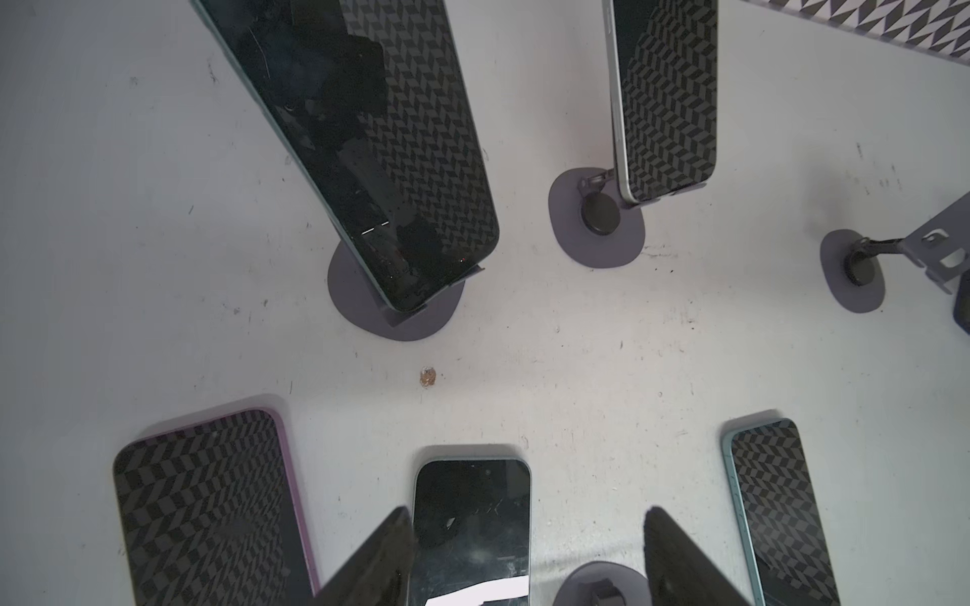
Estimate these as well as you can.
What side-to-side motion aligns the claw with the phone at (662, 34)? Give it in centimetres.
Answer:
7.5 to the right
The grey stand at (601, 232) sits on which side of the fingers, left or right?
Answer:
right
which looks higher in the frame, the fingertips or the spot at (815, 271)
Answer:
the spot at (815, 271)
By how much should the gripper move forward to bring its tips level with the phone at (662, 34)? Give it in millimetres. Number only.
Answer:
165
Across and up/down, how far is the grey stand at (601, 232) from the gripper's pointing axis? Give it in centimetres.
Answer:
6.7 to the right, 3.3 up
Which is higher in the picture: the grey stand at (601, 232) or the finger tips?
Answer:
the grey stand at (601, 232)
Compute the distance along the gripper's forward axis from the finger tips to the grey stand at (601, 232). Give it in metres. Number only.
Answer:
0.217
